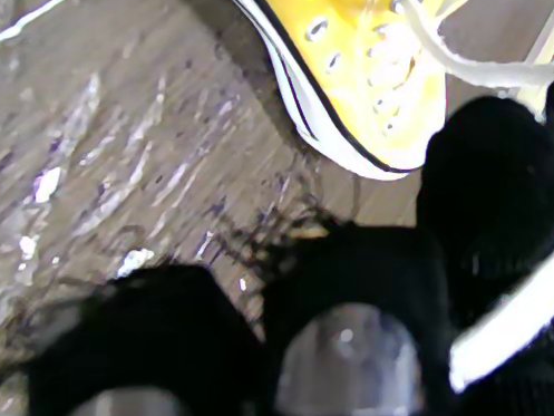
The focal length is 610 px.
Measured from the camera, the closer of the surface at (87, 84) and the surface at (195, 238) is the surface at (87, 84).
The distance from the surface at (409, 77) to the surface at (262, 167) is 0.078 metres.
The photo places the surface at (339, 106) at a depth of 0.223 metres.
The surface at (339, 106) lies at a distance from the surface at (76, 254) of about 0.098 metres.
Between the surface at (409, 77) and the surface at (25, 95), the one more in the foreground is the surface at (25, 95).
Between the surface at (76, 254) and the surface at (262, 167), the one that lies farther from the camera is the surface at (262, 167).
